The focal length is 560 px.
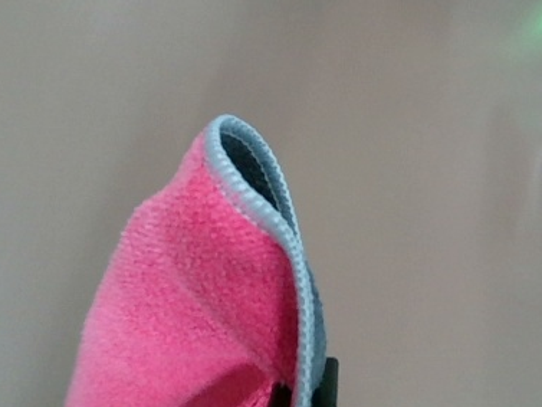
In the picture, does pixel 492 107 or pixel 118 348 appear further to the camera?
pixel 492 107

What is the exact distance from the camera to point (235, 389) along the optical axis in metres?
0.198

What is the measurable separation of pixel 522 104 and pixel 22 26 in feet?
2.098

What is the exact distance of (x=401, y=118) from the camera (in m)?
0.654

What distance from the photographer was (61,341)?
1.415ft

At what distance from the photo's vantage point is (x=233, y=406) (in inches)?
7.98

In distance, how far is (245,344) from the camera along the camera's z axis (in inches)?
7.00

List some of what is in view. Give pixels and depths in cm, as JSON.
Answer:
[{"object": "towel", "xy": [187, 325], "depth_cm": 19.3}]

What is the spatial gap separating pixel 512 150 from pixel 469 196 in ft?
0.415

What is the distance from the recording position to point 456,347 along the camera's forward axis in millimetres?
580

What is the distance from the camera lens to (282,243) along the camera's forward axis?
0.488 feet

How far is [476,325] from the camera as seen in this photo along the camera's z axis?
600 mm

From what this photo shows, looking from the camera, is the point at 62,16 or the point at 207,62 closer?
the point at 62,16

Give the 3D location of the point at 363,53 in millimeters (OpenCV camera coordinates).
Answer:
(112, -182, 661)

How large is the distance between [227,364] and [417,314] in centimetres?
41.9

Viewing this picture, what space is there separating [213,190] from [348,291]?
40.9cm

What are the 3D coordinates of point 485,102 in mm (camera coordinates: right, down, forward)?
(295, -139, 735)

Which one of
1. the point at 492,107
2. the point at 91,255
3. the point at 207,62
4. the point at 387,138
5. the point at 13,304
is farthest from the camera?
the point at 492,107
